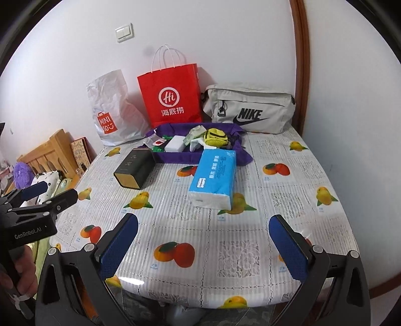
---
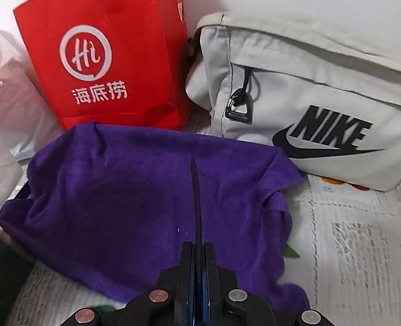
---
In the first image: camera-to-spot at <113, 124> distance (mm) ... 535
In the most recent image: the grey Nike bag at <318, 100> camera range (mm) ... 222
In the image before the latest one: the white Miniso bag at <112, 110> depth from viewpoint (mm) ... 496
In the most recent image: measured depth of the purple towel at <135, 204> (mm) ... 267
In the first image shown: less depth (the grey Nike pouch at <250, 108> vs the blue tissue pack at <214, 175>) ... blue tissue pack
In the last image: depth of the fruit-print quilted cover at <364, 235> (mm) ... 214
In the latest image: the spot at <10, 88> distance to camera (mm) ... 288
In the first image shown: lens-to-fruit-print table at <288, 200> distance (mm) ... 329
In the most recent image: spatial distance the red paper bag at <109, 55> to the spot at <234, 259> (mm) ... 285
